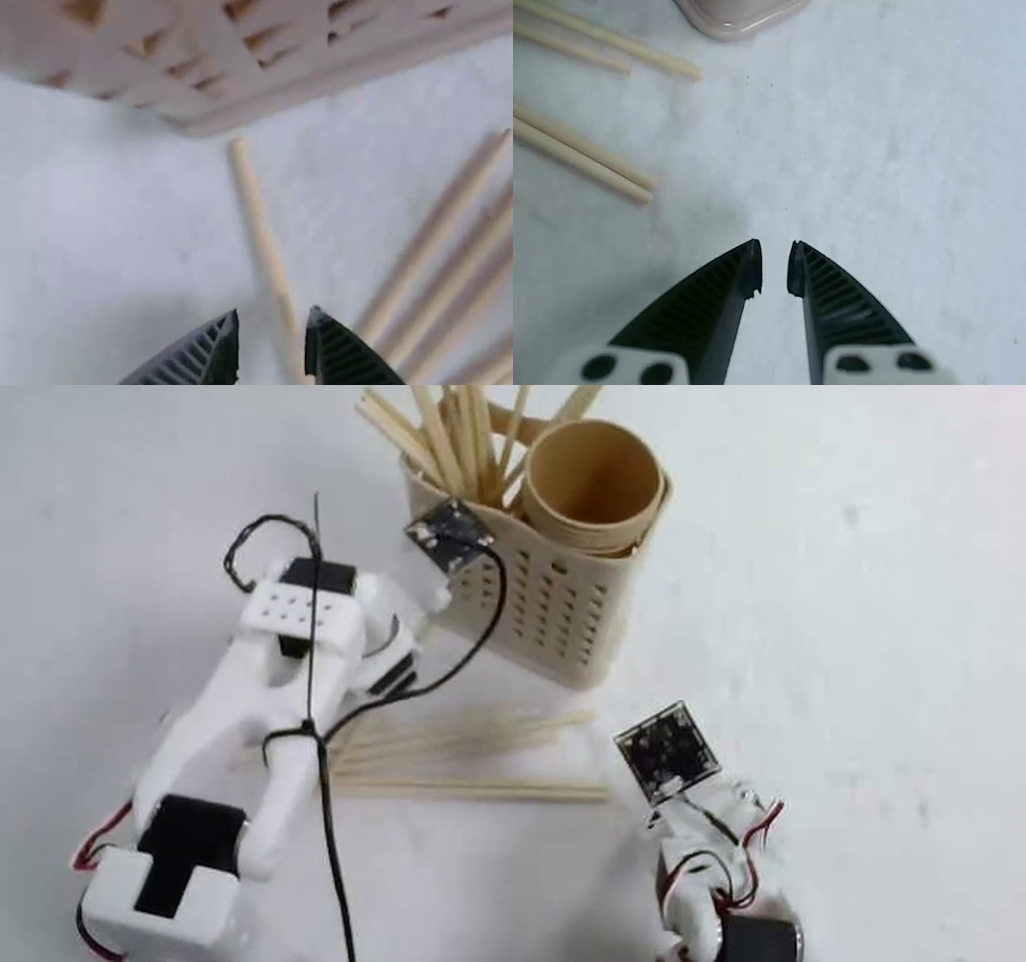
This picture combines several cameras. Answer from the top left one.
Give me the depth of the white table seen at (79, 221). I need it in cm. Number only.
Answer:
14.3
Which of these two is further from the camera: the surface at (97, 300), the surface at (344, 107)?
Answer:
surface at (97, 300)
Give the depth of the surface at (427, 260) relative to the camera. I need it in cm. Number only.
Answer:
13.6
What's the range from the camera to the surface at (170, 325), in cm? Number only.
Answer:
15.2
